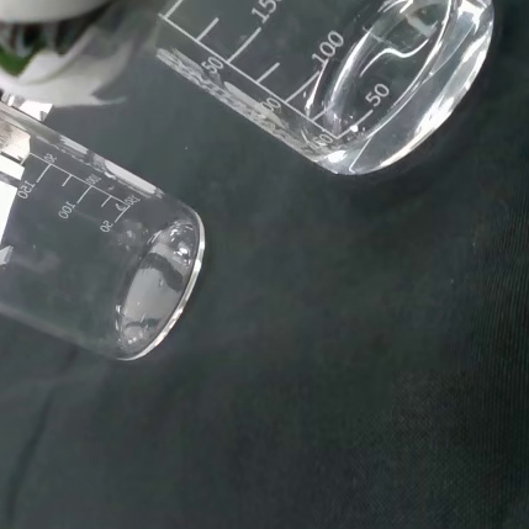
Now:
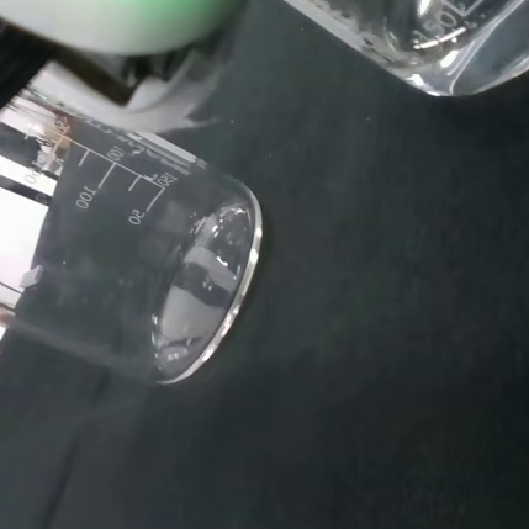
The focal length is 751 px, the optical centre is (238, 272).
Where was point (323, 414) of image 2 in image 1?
[239, 390]
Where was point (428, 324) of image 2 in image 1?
[311, 331]
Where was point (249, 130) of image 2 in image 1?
[201, 152]
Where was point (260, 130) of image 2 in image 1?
[210, 154]
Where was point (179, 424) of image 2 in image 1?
[134, 392]
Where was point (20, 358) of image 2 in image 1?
out of view
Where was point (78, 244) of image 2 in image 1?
[60, 251]
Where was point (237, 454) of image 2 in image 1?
[177, 416]
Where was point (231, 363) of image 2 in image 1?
[176, 346]
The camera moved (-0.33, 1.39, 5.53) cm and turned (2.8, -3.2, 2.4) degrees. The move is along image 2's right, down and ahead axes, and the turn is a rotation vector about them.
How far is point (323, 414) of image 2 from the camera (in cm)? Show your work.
In image 1: (239, 390)
Lens distortion: small
Without the rotation = (239, 390) rotated by (-2.8, 3.2, -2.4) degrees = (287, 427)
Parallax in x = 287 - 323 = -36 px
Pixels from centre = 287 - 238 = 49 px
Depth = (focal length × move right - pixels from centre × move ahead) / parallax = (751 × (-0.33) - 49 × 5.53) / (-36) = (-247.83 - 270.97) / (-36) = -518.8 / (-36) = 14.4 cm
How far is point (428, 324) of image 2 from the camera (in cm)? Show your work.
In image 1: (311, 331)
Lens distortion: small
Without the rotation = (311, 331) rotated by (-2.8, 3.2, -2.4) degrees = (357, 365)
Parallax in x = 357 - 428 = -71 px
Pixels from centre = 357 - 238 = 119 px
Depth = (focal length × move right - pixels from centre × move ahead) / parallax = (751 × (-0.33) - 119 × 5.53) / (-71) = (-247.83 - 658.07) / (-71) = -905.9 / (-71) = 12.8 cm
